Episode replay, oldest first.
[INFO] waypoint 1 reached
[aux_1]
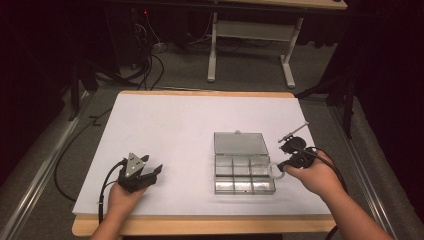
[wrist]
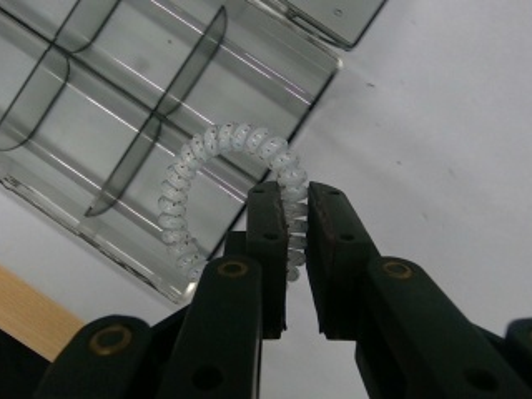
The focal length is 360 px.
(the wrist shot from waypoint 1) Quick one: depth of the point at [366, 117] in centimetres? about 19.2 centimetres
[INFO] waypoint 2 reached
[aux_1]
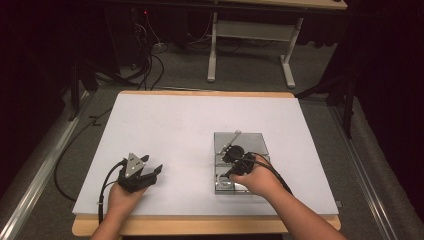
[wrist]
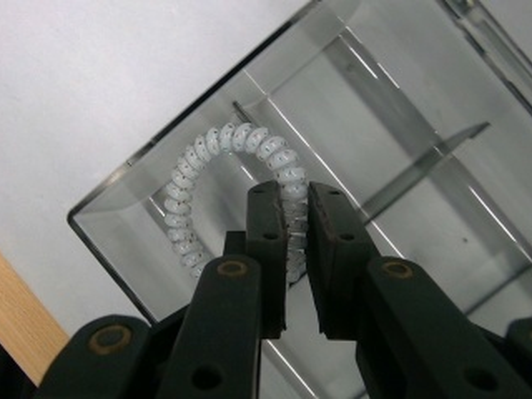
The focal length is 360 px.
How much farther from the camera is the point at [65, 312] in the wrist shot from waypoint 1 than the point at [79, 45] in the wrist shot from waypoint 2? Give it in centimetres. 6.1 centimetres
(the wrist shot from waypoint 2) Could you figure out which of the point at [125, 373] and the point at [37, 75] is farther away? the point at [37, 75]
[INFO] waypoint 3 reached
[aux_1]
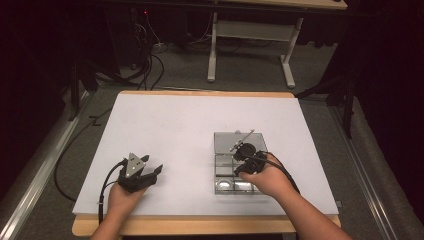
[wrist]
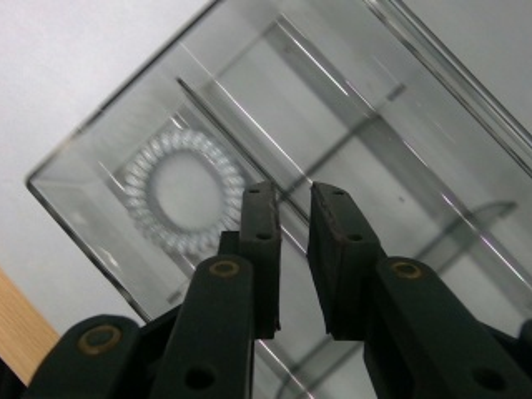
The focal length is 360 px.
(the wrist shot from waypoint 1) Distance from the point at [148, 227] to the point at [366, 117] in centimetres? about 13.0 centimetres
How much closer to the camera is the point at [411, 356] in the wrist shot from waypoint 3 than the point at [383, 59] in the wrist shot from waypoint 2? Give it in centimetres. 8.7 centimetres
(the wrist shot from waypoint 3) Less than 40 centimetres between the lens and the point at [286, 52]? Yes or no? yes
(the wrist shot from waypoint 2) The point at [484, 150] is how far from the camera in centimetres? about 14.0 centimetres
